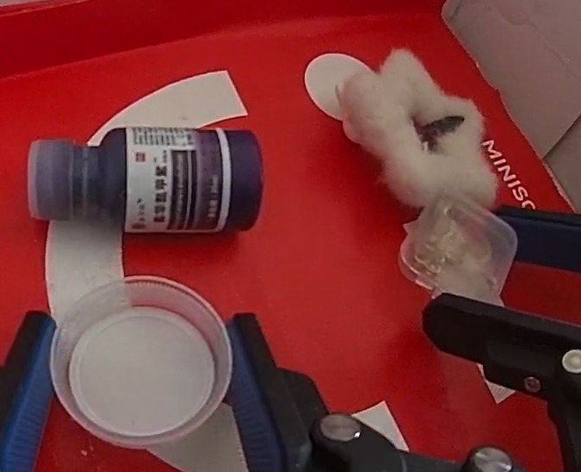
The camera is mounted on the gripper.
Checking: how far is the purple bottle located at (148, 179) from my camera right now? A rough figure will do. Say it as you would aloud. five inches
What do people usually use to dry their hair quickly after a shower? a hair dryer
What's the z-distance of pixel (368, 172) from the camera? A rough figure will do. Say it as you would aloud. seven inches
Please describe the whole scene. A red surface with white printed shapes holds a dark bottle lying on its side and a fluffy white item with a dark centre. At the bottom left, a round clear cup sits between two black and blue jaws. On the right, another pair of jaws is around a small clear plastic container.
Any idea how far the purple bottle located at (148, 179) is from pixel (336, 423)? A rough figure will do. Say it as you would aloud. three inches
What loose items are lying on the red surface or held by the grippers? bottle, round clear cup, small clear box, fluffy white item
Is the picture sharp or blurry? It is somewhat soft and grainy, so the small print is hard to read.
